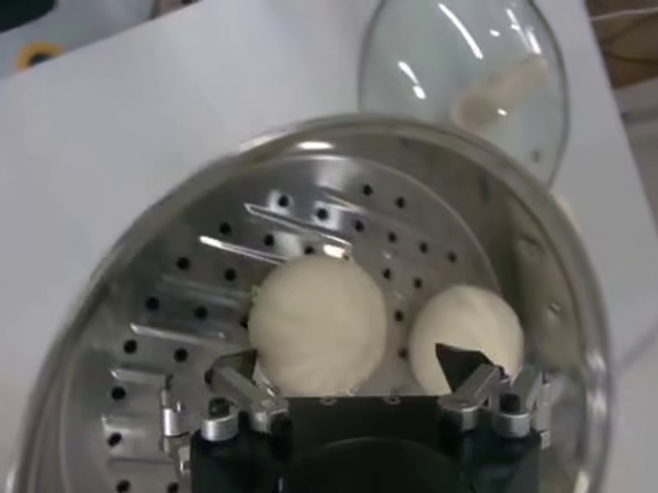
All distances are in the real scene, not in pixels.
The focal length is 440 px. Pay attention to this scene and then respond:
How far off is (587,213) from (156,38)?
530mm

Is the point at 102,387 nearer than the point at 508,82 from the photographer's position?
Yes

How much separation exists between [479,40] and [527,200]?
0.327 meters

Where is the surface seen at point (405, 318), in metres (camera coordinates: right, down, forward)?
(0.049, 0.046, 0.281)

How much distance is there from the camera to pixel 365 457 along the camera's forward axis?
0.428 ft

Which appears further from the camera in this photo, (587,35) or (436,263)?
(587,35)

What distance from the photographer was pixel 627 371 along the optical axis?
1.945 feet

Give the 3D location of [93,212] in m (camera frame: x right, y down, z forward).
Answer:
(-0.181, -0.026, 0.338)

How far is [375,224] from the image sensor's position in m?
0.270

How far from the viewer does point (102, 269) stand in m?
0.193

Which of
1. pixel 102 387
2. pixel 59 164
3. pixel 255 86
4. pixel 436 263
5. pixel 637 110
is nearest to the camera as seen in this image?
pixel 102 387

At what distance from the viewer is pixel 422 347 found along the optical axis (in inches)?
10.72

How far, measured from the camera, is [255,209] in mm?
241

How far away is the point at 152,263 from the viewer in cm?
21.7

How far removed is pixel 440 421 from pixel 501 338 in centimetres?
14.2

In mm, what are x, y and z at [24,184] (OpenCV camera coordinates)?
(-222, -45, 320)

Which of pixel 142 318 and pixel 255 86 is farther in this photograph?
pixel 255 86

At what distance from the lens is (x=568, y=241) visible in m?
0.243

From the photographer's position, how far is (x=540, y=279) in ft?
0.890

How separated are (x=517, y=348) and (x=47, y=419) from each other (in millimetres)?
262

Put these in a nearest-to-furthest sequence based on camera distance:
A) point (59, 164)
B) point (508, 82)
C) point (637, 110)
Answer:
point (59, 164) → point (508, 82) → point (637, 110)

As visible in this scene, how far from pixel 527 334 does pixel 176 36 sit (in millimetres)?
353

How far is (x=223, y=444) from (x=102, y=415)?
10.3cm
